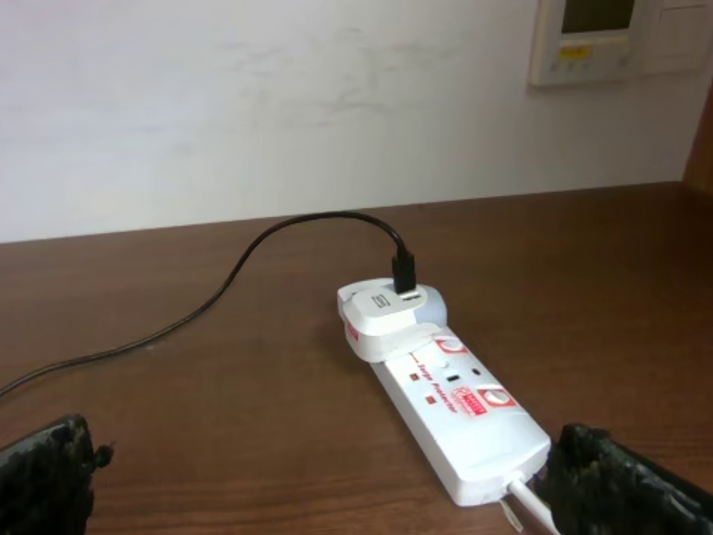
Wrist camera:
distance camera the white wall panel at pixel (614, 36)
(A) 527.1 cm
(B) 118.3 cm
(C) 249.7 cm
(D) 56.1 cm
D
distance camera the strip at pixel (452, 394)
(A) 30.0 cm
(B) 42.3 cm
A
distance camera point (342, 274)
(A) 32.0 cm
(B) 48.5 cm
B
distance camera point (251, 412)
(A) 13.6 cm
(B) 32.7 cm
(C) 50.8 cm
(D) 21.0 cm
B
distance camera point (213, 293)
(A) 96.5 cm
(B) 46.0 cm
(C) 22.0 cm
B
distance camera point (510, 187)
(A) 31.6 cm
(B) 64.1 cm
B
Please verify whether the lens is less than 43 cm from point (495, 467).
(A) No
(B) Yes
B
